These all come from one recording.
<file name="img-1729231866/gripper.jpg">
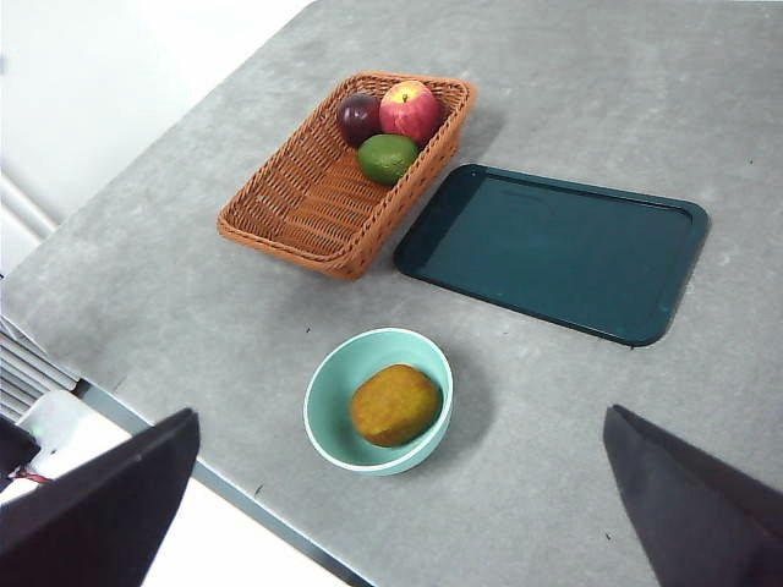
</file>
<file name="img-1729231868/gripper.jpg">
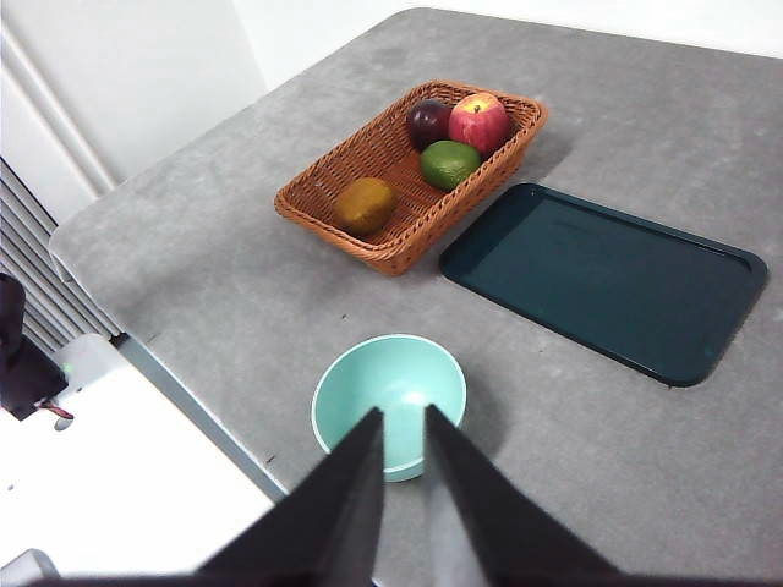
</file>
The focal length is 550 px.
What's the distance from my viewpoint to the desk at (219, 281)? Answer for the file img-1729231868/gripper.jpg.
Depth: 0.631 meters.
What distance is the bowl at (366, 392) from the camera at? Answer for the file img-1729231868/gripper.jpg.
Looks like 0.464 meters.
